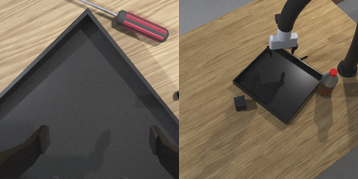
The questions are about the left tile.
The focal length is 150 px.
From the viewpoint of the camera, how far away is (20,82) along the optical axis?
0.700ft

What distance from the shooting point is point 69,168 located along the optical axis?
0.255 metres

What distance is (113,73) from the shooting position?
0.677ft

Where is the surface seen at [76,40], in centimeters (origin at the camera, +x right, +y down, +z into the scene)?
(-1.6, -6.5, 20.3)

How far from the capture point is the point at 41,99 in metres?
0.232

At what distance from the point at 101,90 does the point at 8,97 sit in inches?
5.43

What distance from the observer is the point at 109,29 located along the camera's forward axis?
19.6 centimetres

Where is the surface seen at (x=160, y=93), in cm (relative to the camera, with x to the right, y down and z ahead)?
(10.2, 0.6, 20.6)

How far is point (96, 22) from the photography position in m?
0.169

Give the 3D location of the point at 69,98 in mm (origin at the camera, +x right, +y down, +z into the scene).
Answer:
(-28, 13, 225)

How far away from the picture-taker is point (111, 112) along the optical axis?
0.221 metres

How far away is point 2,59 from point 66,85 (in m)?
0.097

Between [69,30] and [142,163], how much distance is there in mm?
220

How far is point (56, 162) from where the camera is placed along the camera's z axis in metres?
0.256

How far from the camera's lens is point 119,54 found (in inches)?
7.83
